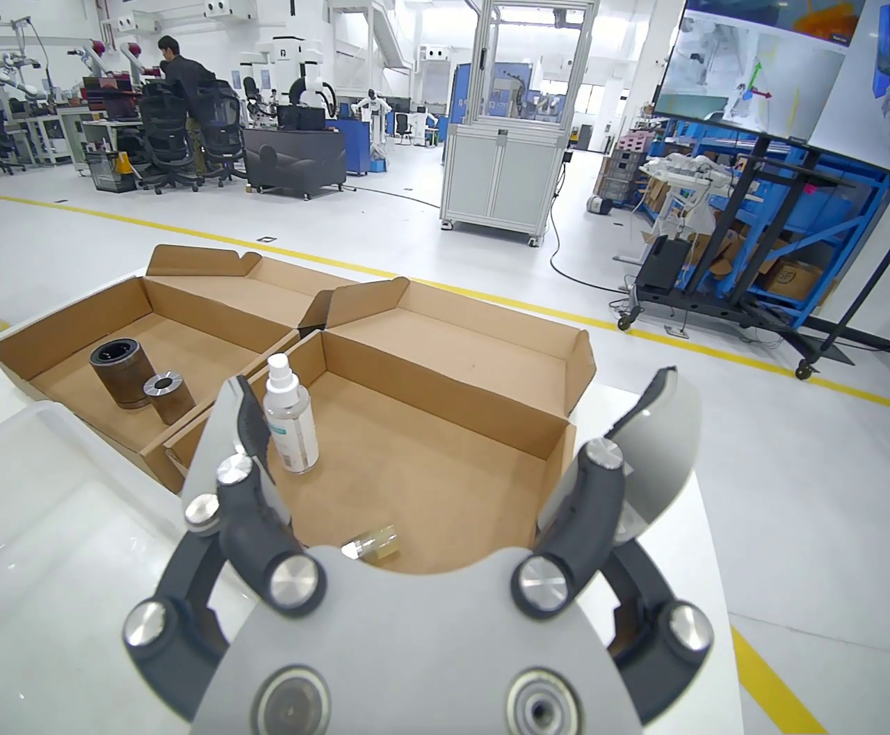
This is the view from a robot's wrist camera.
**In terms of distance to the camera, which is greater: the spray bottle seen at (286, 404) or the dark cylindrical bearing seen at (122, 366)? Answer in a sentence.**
For the spray bottle seen at (286, 404) versus the dark cylindrical bearing seen at (122, 366), the deeper object is the dark cylindrical bearing.

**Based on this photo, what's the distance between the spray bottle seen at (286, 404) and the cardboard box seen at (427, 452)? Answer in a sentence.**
The actual distance between the spray bottle seen at (286, 404) and the cardboard box seen at (427, 452) is close to 161 mm.

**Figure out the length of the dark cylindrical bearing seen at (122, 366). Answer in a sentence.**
Lengthwise, the dark cylindrical bearing seen at (122, 366) comes in at around 83 mm.

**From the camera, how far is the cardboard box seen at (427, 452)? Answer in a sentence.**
Along the camera's viewing axis, the cardboard box seen at (427, 452) is 370 mm out.

